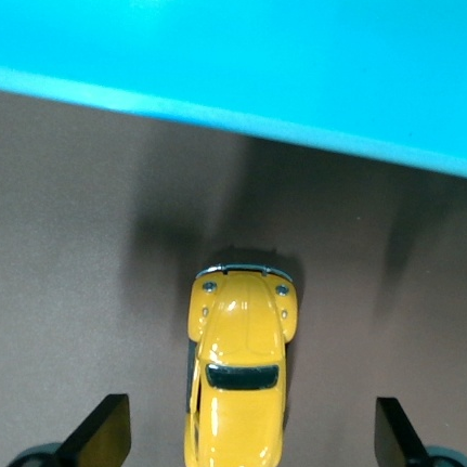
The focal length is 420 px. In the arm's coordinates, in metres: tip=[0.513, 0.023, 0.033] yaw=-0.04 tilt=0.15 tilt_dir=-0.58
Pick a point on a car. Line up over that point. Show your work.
Car: pixel (240, 372)
Spot straight below the gripper: (253, 385)
Error right in the image ≈ -0.005 m
Error up in the image ≈ 0.006 m
Image right, in the arm's axes = (cos(yaw), sin(yaw)) = (cos(-0.04), sin(-0.04)) = (0.999, -0.040)
Image up, in the arm's axes = (-sin(yaw), cos(yaw)) = (0.040, 0.999)
Move = error right * image right + error up * image up = -0.005 * (0.999, -0.040) + 0.006 * (0.040, 0.999) = (-0.005, 0.006) m
Target = tip + move = (0.513, 0.023) + (-0.005, 0.006) = (0.508, 0.029) m
Distance to move = sqrt((-0.005)^2 + 0.006^2) = 0.008 m
Lined up before the move (within 0.02 m)? 0.008 < 0.02, so yes
